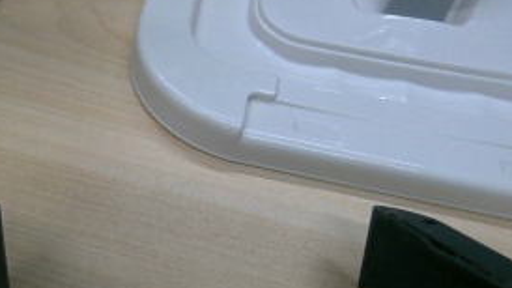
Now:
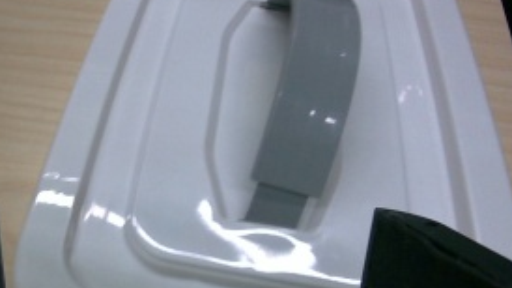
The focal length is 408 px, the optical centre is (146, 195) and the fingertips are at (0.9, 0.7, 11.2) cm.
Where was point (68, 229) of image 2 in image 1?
[193, 4]
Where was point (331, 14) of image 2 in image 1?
out of view
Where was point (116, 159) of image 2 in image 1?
out of view
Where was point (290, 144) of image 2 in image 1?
out of view
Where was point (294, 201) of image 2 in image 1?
out of view
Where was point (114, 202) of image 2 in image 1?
out of view
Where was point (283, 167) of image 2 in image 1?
out of view
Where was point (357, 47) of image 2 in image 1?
out of view
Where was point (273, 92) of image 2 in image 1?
out of view
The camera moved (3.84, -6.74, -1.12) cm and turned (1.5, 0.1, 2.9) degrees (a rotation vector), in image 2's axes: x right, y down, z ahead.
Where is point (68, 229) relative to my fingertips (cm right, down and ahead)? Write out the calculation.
Match in image 1: (193, 4)
Lens distortion: small
Corrected for the turn = (193, 4) rotated by (-1.5, -0.1, -2.9) degrees = (182, 15)
Parallax in y = 15 - 229 = -214 px
Pixels from centre = 15 - 195 = -180 px
Depth = (focal length · move down - pixels from centre · move ahead) / parallax = (408 · (-6.74) - (-180) · (-1.12)) / (-214) = (-2749.92 - 201.6) / (-214) = -2951.52 / (-214) = 13.8 cm
Right of the camera = (x - centre x) · depth / focal length = (68 - 146) · 13.8 / 408 = -2.6 cm
Down from the camera = (y - centre y) · depth / focal length = (229 - 195) · 13.8 / 408 = 1.2 cm
Offset = (right, down, depth) - fingertips = (-2.6, 1.2, 13.8) - (0.9, 0.7, 11.2) = (-3.5, 0.5, 2.6) cm
If I closed now, would that point be between the fingertips? no
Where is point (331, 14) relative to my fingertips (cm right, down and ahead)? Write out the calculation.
Match in image 1: out of view, so can't triangulate
Estimated depth ≈ 14.2 cm
Right of the camera = (x - centre x) · depth / focal length = (331 - 146) · 14.2 / 408 = 6.4 cm
Down from the camera = (y - centre y) · depth / focal length = (14 - 195) · 14.2 / 408 = -6.3 cm
Offset = (right, down, depth) - fingertips = (6.4, -6.3, 14.2) - (0.9, 0.7, 11.2) = (5.5, -7.0, 3.0) cm
If I closed now, would that point be between the fingertips? no
